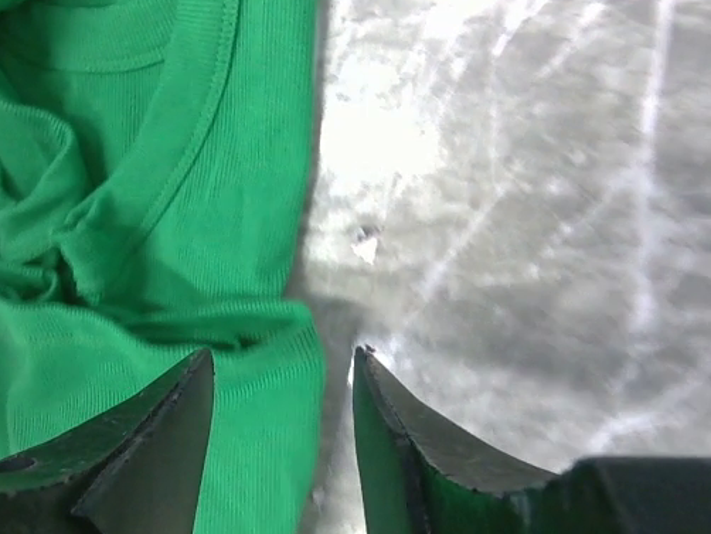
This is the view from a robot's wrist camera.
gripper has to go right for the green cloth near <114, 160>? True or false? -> false
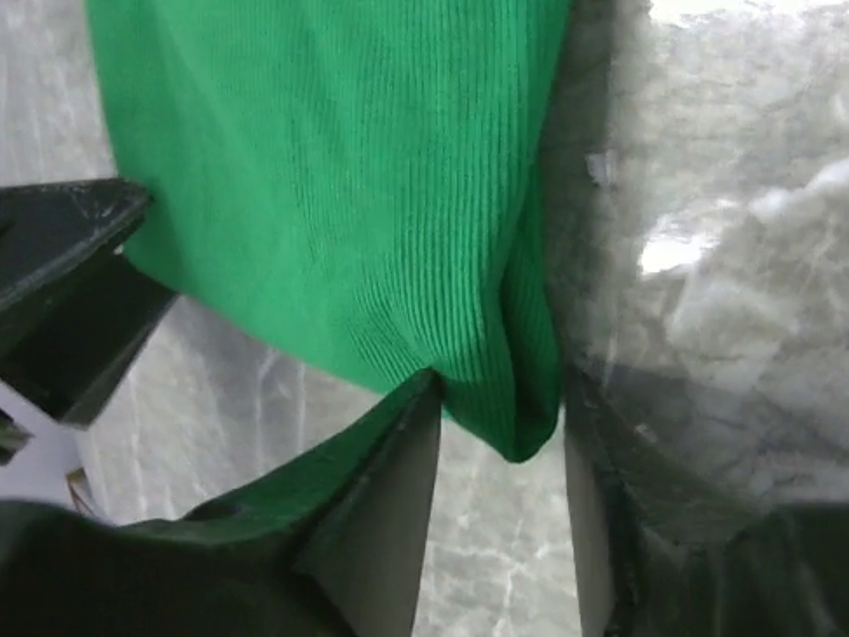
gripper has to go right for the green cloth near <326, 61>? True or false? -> false
